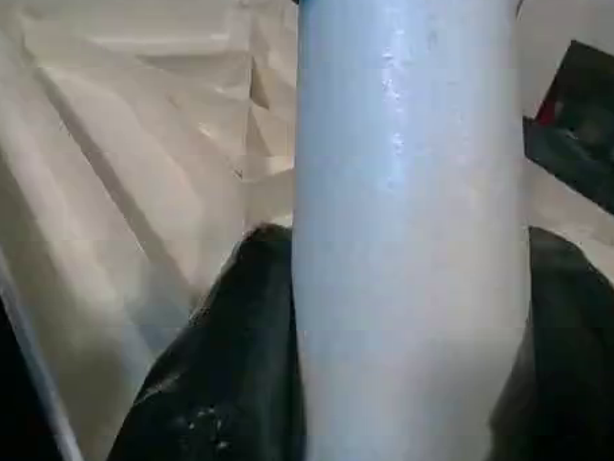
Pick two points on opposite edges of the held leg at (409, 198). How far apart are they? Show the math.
Real size ≈ 3.7 cm
Edge pixels: (296, 198), (521, 198)
Apparent size = 521 - 296 = 225 px
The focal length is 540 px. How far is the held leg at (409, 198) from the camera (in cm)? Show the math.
Distance from the camera = focal length × real size / apparent size = 540 × 3.7 / 225 = 8.9 cm
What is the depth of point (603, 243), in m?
0.398
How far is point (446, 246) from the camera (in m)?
0.081
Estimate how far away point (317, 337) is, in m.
0.082
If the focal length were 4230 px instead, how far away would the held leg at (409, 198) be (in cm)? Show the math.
Distance from the camera = focal length × real size / apparent size = 4230 × 3.7 / 225 = 69.6 cm
